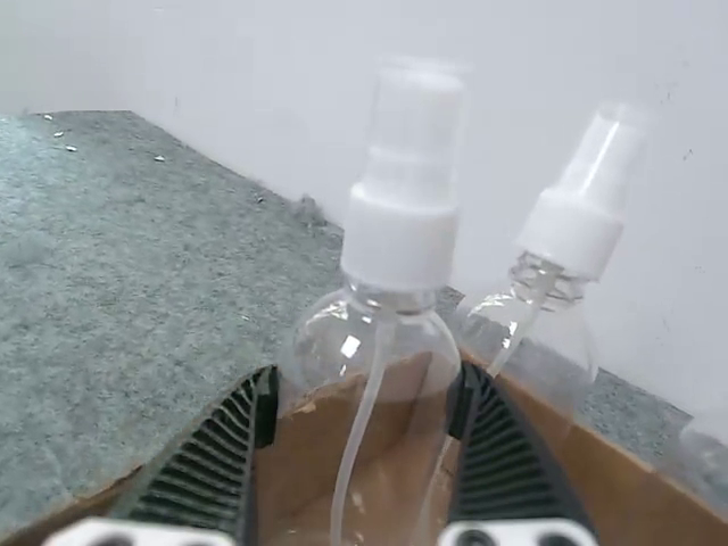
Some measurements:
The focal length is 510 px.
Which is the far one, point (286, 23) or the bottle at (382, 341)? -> point (286, 23)
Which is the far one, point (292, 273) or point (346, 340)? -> point (292, 273)
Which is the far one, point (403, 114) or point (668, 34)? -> point (668, 34)
